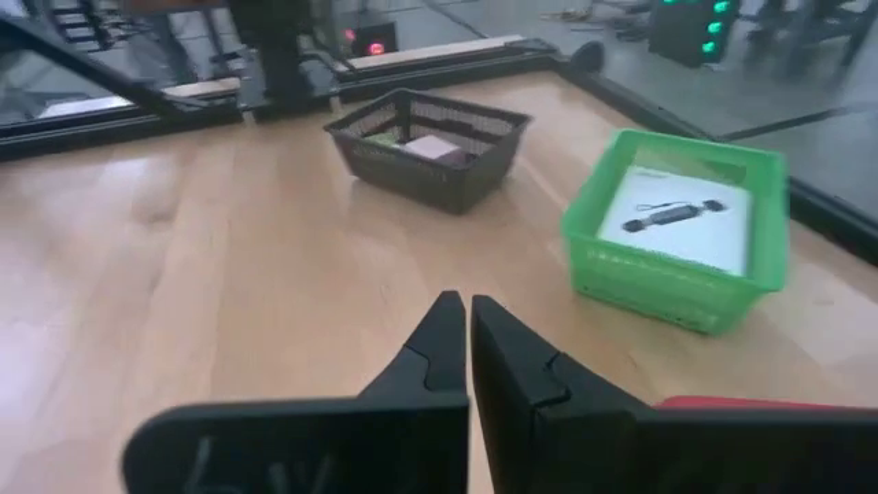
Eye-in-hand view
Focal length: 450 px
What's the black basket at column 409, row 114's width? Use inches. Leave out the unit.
6.5
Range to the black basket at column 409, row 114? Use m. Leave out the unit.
0.469
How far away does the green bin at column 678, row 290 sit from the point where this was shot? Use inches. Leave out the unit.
10.0
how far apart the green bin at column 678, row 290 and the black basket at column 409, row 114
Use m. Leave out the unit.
0.318
